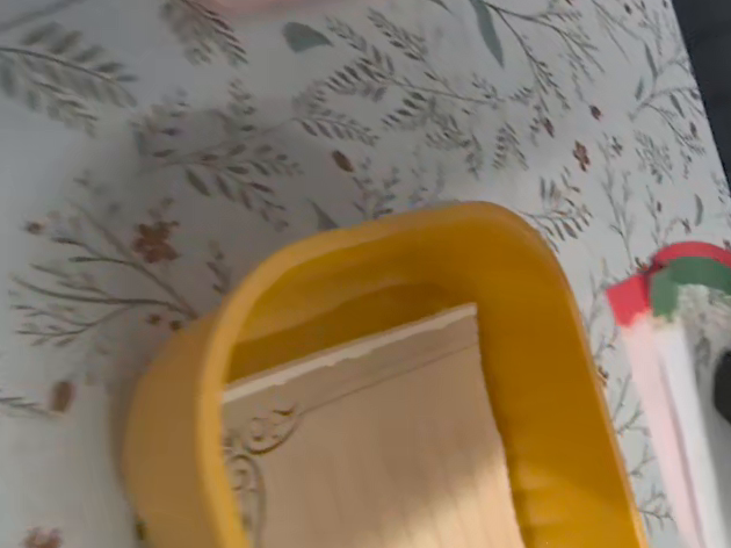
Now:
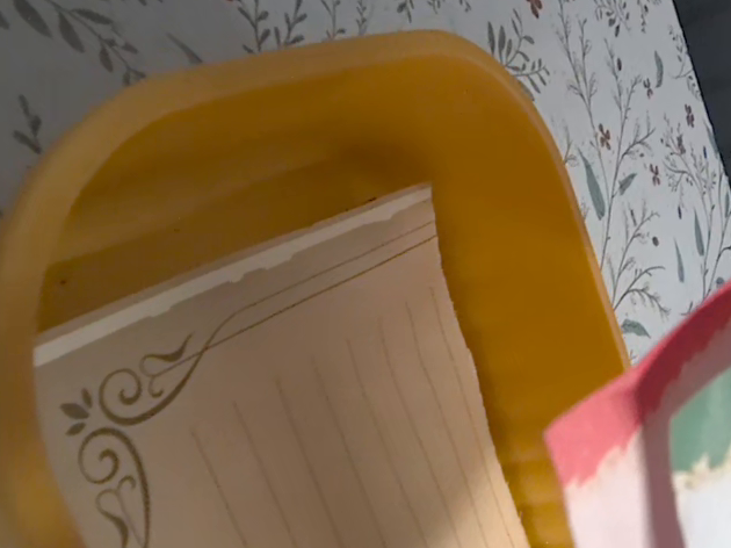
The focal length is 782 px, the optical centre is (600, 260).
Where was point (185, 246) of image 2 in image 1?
[301, 340]
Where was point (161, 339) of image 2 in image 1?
[281, 400]
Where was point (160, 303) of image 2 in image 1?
[283, 376]
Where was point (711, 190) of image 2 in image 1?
out of view
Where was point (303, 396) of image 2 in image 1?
[370, 450]
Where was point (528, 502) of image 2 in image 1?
out of view
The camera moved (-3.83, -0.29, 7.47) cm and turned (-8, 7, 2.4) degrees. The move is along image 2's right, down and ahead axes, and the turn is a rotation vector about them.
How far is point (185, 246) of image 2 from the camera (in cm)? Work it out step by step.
Match in image 1: (301, 340)
Lens distortion: small
With the camera's turn undone = (301, 340) rotated by (8, -7, -2.4) degrees = (189, 247)
Parallax in x = 189 - 185 = 4 px, too small to triangulate
Depth ~ 18.3 cm
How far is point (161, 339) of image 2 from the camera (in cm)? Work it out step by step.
Match in image 1: (281, 400)
Lens distortion: small, but non-square pixels can throw off triangulation
Depth ~ 16.7 cm
